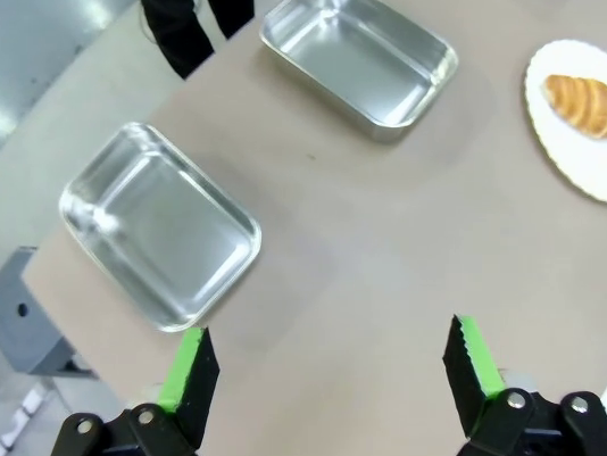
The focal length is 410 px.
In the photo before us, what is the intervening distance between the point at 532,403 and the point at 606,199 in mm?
427

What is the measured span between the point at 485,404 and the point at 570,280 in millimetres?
379

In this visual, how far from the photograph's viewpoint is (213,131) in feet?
1.387

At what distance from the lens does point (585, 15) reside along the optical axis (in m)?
0.456

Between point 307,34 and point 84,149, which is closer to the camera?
point 307,34

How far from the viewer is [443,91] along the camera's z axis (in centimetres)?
42.9

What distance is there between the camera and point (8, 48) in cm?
152.9

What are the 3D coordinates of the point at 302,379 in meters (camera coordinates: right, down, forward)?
(0.000, 0.143, 0.373)

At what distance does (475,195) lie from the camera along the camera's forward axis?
405mm

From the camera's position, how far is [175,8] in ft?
2.969

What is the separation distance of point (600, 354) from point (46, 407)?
5.324 ft

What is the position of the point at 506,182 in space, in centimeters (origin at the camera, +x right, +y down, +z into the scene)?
(21.9, -4.9, 40.8)

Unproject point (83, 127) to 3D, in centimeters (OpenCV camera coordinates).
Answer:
(-86.1, -39.1, 142.7)

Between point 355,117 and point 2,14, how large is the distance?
230.3cm

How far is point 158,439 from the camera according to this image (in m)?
0.084

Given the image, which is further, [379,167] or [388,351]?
[379,167]

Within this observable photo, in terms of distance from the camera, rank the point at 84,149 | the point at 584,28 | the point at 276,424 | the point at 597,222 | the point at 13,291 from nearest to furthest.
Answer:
the point at 276,424, the point at 597,222, the point at 584,28, the point at 13,291, the point at 84,149

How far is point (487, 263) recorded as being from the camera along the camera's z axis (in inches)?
15.41

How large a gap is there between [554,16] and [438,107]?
0.877 ft

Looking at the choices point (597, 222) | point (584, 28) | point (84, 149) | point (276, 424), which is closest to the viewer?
point (276, 424)

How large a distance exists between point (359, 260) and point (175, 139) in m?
0.231

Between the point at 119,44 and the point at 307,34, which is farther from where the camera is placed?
the point at 119,44

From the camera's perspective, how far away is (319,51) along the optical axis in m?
0.435
